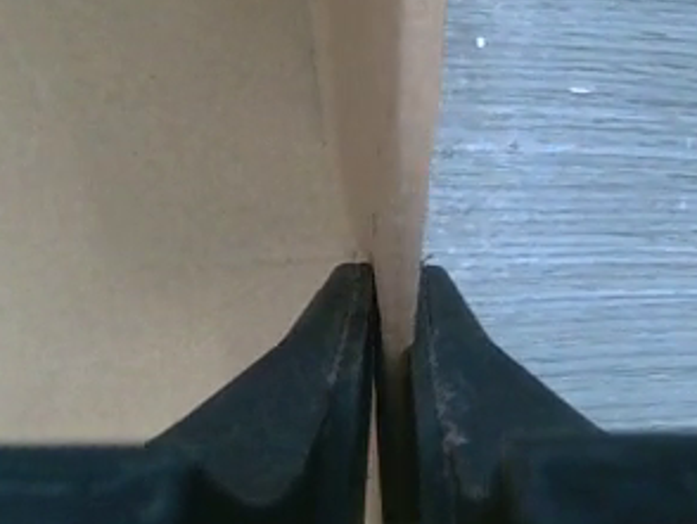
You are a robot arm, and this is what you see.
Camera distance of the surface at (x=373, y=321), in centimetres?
About 12.9 cm.

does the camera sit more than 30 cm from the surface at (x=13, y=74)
no

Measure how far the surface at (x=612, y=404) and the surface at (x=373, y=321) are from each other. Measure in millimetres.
Roughly 90 mm.

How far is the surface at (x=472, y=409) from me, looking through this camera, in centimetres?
Roughly 8.9 cm.

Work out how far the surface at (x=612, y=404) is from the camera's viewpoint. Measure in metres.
It's roughly 0.198 m from the lens.

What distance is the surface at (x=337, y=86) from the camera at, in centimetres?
15.7 cm from the camera.

